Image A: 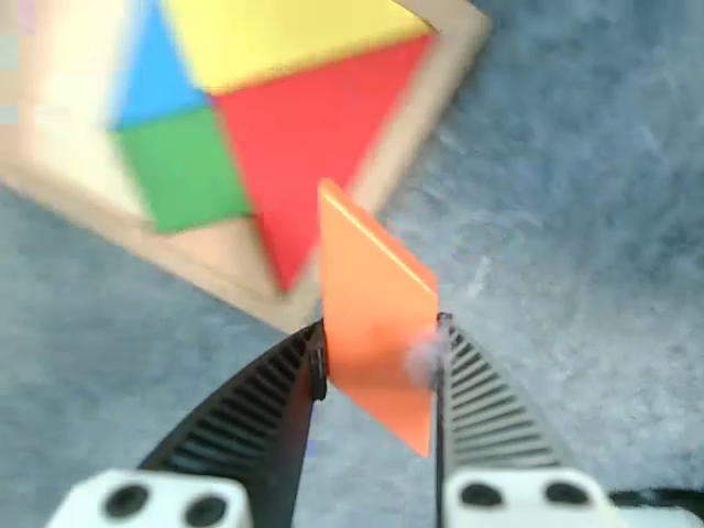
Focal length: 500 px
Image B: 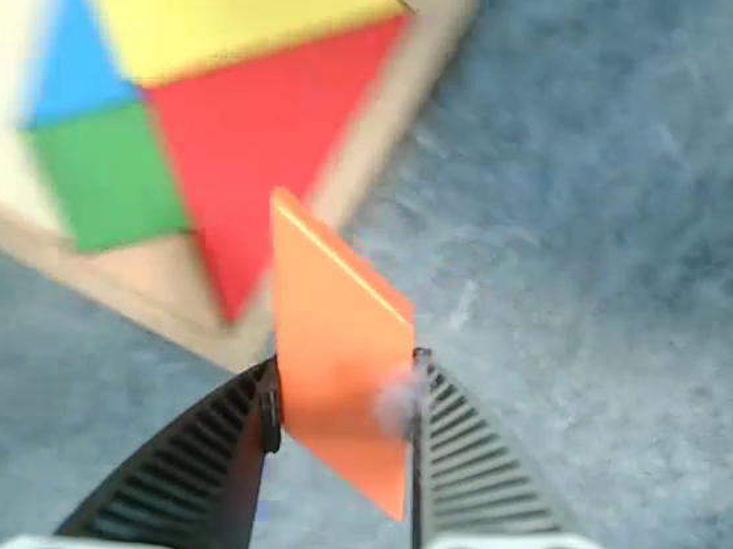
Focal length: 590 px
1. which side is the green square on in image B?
Left.
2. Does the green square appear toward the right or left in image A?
Left.
